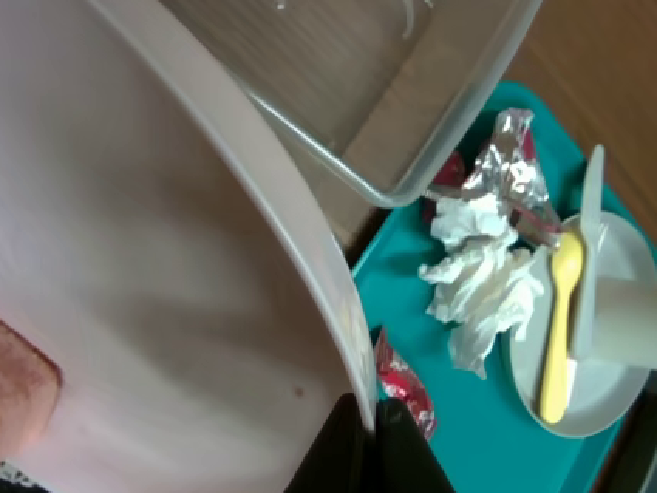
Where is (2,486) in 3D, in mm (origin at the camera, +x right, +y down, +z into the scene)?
(-157, 116, 257)

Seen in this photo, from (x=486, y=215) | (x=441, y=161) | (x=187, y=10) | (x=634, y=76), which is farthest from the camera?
(x=634, y=76)

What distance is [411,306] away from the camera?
0.347m

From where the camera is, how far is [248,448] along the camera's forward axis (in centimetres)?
13.3

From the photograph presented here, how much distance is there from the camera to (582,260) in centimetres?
38.5

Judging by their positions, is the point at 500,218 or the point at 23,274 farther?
the point at 500,218

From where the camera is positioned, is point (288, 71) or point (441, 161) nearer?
point (441, 161)

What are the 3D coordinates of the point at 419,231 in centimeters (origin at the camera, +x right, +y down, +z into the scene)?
(6.4, -1.1, 34.5)

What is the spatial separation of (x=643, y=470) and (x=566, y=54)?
1.215 ft

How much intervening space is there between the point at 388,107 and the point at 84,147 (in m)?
0.261

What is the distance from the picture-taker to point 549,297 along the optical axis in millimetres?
393

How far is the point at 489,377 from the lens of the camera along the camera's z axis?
378 mm

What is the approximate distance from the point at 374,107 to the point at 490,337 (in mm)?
168

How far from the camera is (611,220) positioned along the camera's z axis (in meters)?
0.404

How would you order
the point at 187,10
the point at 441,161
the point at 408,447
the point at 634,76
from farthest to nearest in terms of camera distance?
the point at 634,76
the point at 187,10
the point at 441,161
the point at 408,447

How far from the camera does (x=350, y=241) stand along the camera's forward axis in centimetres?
32.9

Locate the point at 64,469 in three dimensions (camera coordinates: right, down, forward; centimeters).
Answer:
(-7.5, 6.4, 15.0)

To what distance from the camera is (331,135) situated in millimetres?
320

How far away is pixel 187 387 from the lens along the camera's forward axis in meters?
0.132

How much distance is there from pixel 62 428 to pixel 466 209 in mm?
235

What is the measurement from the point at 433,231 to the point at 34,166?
24.9cm

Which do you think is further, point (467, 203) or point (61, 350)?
point (467, 203)

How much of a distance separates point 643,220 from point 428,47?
0.276 meters
